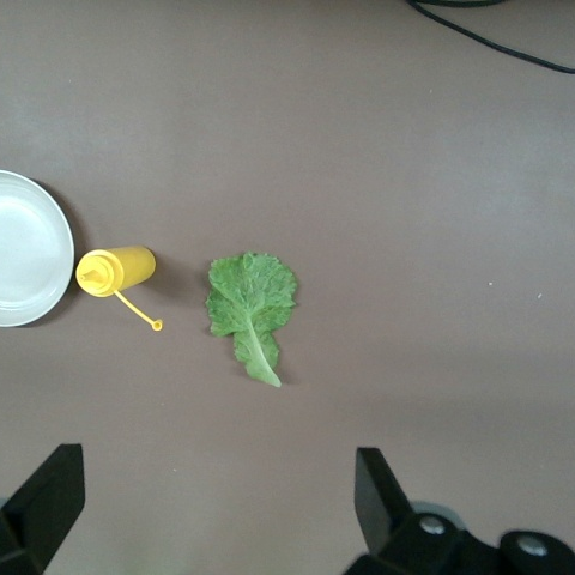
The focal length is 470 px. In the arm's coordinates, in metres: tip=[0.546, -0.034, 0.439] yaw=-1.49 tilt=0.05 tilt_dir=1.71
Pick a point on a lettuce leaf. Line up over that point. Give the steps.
Lettuce leaf: pixel (249, 302)
Spot straight below the gripper: (259, 296)
Gap right in the image ≈ -0.013 m
Gap up in the image ≈ -0.007 m
Image right, in the arm's axes = (cos(yaw), sin(yaw)) = (cos(-1.49), sin(-1.49)) = (0.081, -0.997)
Image up, in the arm's axes = (-sin(yaw), cos(yaw)) = (0.997, 0.081)
Move = gap right × image right + gap up × image up = -0.013 × (0.081, -0.997) + (-0.007) × (0.997, 0.081) = (-0.008, 0.012) m
New position = tip + move = (0.546, -0.034) + (-0.008, 0.012) = (0.538, -0.022) m
Length of the move = √((-0.008)² + 0.012²) = 0.014 m
Already lined up (within 0.02 m)? 0.014 < 0.02, so yes
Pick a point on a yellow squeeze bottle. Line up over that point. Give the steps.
Yellow squeeze bottle: pixel (106, 272)
Spot straight below the gripper: (259, 296)
Gap right in the image ≈ -0.149 m
Gap up in the image ≈ 0.042 m
Image right, in the arm's axes = (cos(yaw), sin(yaw)) = (cos(-1.49), sin(-1.49)) = (0.081, -0.997)
Image up, in the arm's axes = (-sin(yaw), cos(yaw)) = (0.997, 0.081)
Move = gap right × image right + gap up × image up = -0.149 × (0.081, -0.997) + 0.042 × (0.997, 0.081) = (0.030, 0.152) m
New position = tip + move = (0.546, -0.034) + (0.030, 0.152) = (0.576, 0.118) m
Length of the move = √(0.030² + 0.152²) = 0.155 m
Already lined up (within 0.02 m)? 0.155 ≥ 0.02, so no
